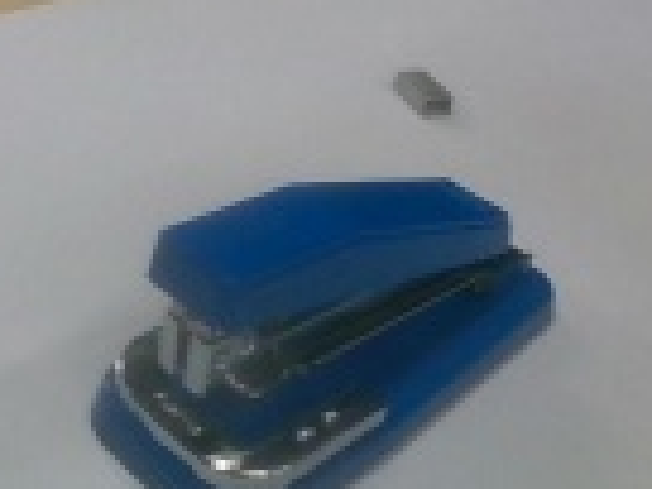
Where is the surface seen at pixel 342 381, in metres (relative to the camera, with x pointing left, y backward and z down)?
(-0.003, -0.248, 0.032)

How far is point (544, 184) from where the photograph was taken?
1.231ft

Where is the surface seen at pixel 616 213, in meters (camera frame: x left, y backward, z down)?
(-0.098, -0.366, -0.011)

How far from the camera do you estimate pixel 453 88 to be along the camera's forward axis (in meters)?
0.427

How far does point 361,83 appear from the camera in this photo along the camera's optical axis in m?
0.418

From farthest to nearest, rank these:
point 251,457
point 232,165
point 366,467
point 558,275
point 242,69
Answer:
point 242,69, point 232,165, point 558,275, point 366,467, point 251,457

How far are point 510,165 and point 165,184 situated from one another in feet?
0.416

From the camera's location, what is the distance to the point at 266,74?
1.355 feet

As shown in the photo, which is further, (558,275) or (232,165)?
(232,165)

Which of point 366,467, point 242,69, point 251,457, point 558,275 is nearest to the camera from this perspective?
point 251,457

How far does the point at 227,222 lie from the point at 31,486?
0.074m

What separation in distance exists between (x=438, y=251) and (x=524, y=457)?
5.4 cm

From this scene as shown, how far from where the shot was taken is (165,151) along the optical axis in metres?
0.354

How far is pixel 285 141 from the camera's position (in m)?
0.373

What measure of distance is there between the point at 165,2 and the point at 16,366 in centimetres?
24.4

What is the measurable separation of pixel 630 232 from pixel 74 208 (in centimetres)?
18.3

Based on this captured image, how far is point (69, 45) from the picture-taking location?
408 millimetres

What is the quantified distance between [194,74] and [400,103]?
81mm

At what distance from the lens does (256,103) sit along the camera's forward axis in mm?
392

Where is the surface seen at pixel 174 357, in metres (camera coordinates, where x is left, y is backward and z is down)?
(0.033, -0.224, 0.024)

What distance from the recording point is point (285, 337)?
236 millimetres

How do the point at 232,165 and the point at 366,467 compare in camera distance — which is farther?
the point at 232,165
